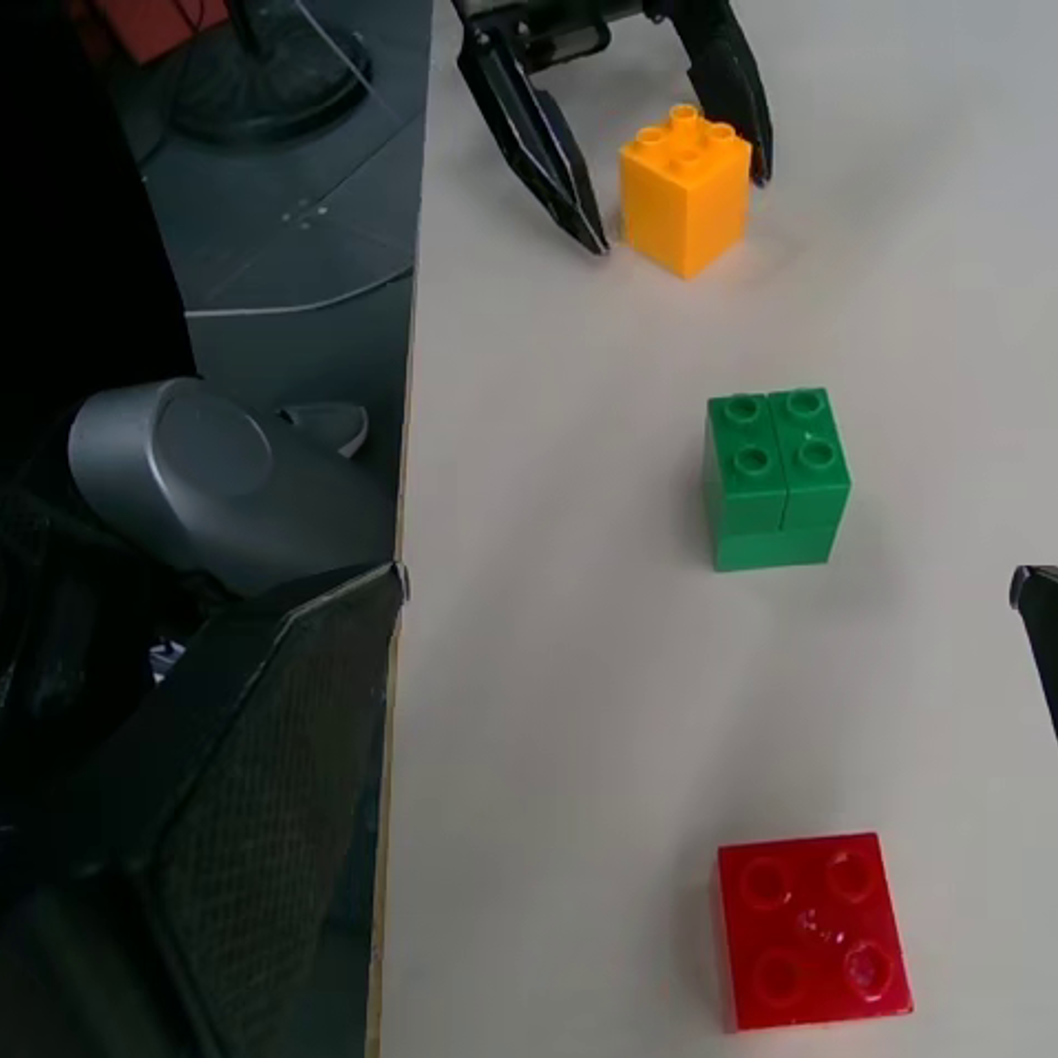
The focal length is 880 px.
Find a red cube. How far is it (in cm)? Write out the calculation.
Location: (813, 926)
Edge pixels: (723, 939), (894, 923)
Span in pixels = sqrt((894 - 723)^2 + (939 - 923)^2) = 172 px
True span: about 3.1 cm
Depth = focal length * true span / span in pixels = 880 * 3.1 / 172 = 15.9 cm
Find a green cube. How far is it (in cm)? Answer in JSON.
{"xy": [776, 475], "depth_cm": 20.5}
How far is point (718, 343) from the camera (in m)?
0.279
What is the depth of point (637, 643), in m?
0.222
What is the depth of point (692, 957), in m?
0.183
